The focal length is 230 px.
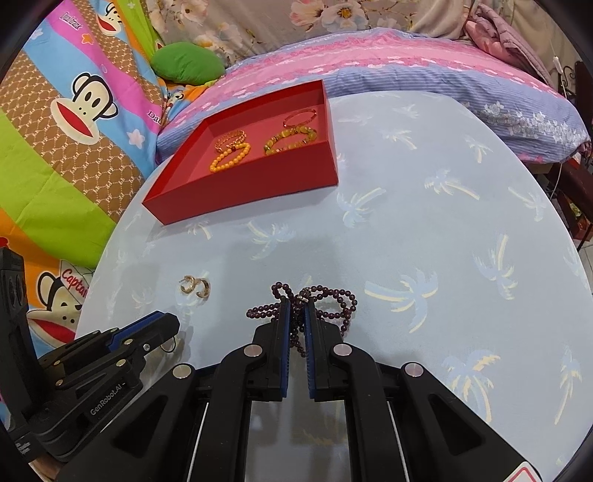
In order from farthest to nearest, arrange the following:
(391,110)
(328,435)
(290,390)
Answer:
(391,110)
(290,390)
(328,435)

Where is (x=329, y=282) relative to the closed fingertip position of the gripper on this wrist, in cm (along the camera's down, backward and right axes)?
(-1.3, -3.4, 2.2)

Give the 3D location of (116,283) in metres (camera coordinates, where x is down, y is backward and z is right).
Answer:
(0.049, -0.256, -0.264)

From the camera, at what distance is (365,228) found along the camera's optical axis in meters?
0.178

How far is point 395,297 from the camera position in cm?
14.1

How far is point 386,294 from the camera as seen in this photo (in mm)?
144

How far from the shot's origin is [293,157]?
18.9cm

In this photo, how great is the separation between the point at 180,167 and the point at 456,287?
0.383 metres

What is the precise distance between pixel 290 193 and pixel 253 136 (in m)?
0.187

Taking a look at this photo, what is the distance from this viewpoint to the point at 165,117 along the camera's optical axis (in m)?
0.539

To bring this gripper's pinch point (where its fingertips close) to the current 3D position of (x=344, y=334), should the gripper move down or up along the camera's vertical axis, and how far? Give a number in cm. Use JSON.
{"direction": "down", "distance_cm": 1.8}

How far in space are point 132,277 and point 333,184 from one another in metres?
0.275

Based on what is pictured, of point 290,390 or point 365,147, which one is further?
point 365,147

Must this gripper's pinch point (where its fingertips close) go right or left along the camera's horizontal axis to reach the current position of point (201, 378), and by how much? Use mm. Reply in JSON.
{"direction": "left", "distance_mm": 36}

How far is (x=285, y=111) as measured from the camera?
1.192ft

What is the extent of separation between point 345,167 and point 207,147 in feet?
0.972

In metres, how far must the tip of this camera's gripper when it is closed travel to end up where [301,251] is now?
0.066

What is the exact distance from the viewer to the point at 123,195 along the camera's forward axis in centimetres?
38.8

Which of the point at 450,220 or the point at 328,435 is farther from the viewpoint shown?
the point at 450,220

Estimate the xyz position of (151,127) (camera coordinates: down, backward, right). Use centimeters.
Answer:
(-34.1, -47.8, -40.8)

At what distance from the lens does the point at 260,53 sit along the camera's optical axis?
2.807 ft

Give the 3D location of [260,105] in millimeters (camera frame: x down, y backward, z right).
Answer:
(-262, -354, -67)

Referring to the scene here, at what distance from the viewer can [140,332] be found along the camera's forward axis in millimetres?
125

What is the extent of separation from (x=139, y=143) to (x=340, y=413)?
0.642m

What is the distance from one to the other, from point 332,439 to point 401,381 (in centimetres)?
8.1

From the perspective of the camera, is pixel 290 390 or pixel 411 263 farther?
pixel 411 263

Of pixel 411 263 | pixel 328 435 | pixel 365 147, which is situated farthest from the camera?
pixel 365 147
